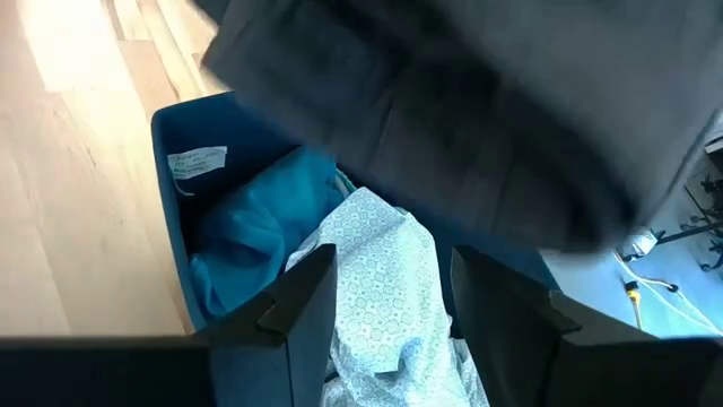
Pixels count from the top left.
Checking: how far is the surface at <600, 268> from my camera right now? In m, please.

I'd estimate 2.484 meters.

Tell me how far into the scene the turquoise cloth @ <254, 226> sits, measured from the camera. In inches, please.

Looks like 11.9 inches.

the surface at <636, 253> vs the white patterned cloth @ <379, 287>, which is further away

The surface at <636, 253> lies farther out.

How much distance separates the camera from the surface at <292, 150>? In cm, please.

37.4 centimeters or so.

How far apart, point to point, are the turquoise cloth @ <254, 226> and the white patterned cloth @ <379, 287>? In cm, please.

Around 12.0 centimeters.

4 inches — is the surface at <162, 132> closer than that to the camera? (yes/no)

no

